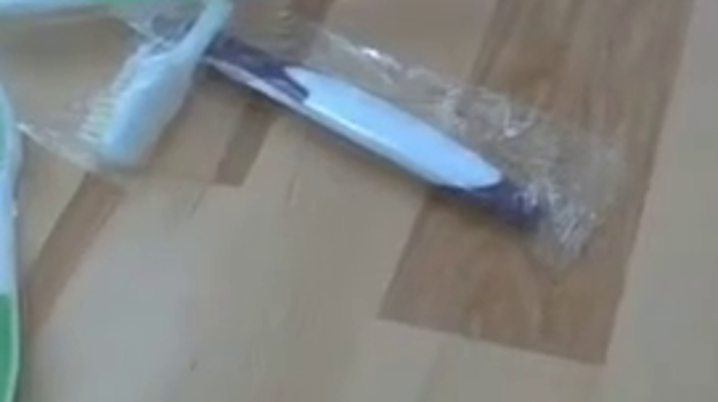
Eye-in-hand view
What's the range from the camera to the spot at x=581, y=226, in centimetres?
The spot at x=581, y=226 sits about 18.0 centimetres away.
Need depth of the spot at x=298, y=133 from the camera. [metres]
0.213 metres or so.
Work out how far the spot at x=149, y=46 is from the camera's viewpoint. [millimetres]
That's 226 millimetres.
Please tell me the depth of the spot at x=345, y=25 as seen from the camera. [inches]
9.1 inches from the camera.
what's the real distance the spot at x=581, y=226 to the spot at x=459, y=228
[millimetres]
roughly 26 millimetres
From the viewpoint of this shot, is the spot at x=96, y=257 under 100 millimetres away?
No.
